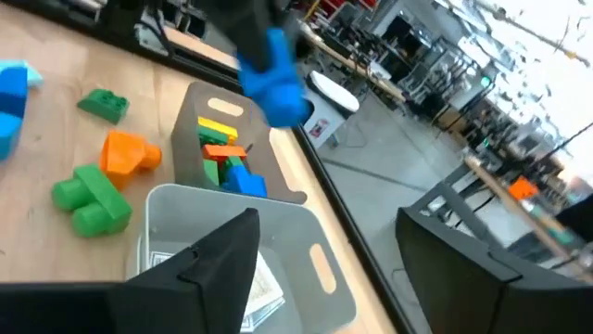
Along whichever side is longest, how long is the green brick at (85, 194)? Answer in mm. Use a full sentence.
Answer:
The true length of the green brick at (85, 194), not its pixel size, is 61 millimeters.
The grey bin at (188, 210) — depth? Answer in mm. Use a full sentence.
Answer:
Relative to the camera, the grey bin at (188, 210) sits at a depth of 285 millimeters.
